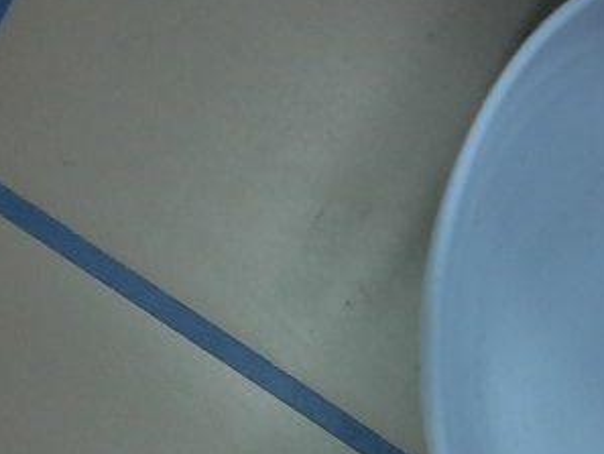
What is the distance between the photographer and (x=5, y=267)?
0.331 meters

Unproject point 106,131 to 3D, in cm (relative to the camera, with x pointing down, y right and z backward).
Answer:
(-3.1, -6.3, -32.1)

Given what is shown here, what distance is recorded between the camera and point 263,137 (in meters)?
0.313

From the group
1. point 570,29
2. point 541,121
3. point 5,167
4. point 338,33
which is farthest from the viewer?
point 5,167

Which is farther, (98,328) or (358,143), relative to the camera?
(98,328)

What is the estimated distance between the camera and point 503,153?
239 millimetres

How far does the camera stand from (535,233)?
0.850 ft

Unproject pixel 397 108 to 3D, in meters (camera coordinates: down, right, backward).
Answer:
(-0.038, 0.031, -0.305)

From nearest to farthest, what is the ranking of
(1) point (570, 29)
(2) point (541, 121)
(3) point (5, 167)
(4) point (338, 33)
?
(1) point (570, 29)
(2) point (541, 121)
(4) point (338, 33)
(3) point (5, 167)

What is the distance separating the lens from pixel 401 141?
0.306 meters

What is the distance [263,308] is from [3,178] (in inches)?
3.80

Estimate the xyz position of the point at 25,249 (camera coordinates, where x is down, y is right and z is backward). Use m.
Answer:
(0.008, -0.093, -0.329)

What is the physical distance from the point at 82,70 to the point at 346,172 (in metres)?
0.092

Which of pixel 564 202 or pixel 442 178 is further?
pixel 442 178

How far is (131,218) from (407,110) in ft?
0.324

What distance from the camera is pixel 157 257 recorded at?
0.324m

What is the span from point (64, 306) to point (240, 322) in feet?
0.199

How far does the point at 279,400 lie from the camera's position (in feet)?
1.061

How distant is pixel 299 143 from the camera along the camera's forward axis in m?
0.311

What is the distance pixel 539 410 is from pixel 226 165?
12.8 centimetres

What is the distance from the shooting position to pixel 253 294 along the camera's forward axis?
32.1cm

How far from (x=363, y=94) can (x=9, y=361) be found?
153 millimetres

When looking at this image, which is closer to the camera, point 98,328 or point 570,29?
point 570,29
